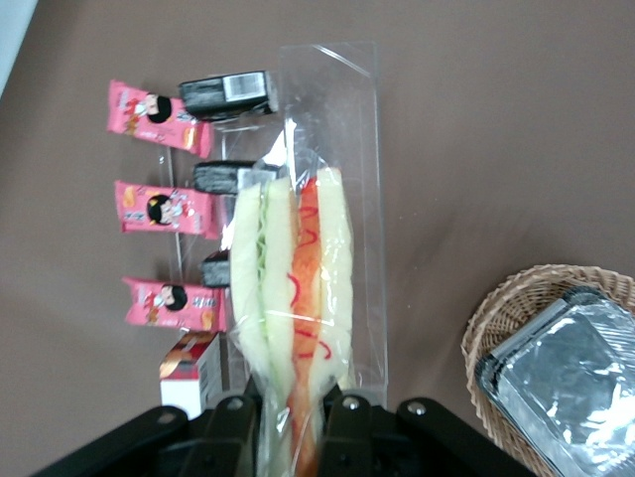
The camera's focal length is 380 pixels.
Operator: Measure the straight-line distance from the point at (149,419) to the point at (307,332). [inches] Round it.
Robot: I'd say 2 inches.
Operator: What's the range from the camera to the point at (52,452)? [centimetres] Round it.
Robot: It's 53 centimetres away.
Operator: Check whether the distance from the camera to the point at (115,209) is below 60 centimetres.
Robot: yes
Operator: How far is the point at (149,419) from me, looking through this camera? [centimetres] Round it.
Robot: Roughly 10 centimetres.
